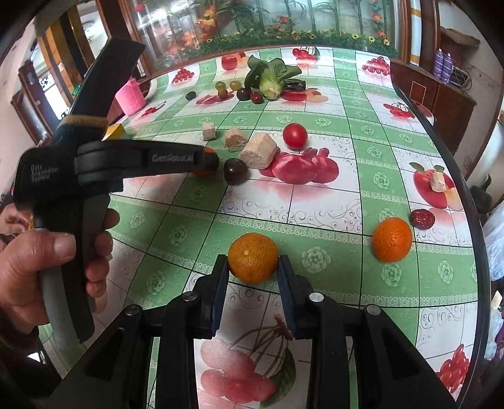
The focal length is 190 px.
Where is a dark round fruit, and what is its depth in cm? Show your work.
Location: (235, 168)
Endpoints: (223, 171), (248, 171)
Apparent size = 248 - 223 = 25 px
True size ≈ 2.4 cm
Depth = focal length · true size / apparent size = 190 · 2.4 / 25 = 18.2 cm
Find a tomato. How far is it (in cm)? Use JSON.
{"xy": [294, 134], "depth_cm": 19.7}
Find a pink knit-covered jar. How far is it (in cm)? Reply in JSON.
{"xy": [130, 98], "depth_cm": 40.9}
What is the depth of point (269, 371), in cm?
9.7
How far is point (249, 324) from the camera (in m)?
0.119
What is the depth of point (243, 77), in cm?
41.6
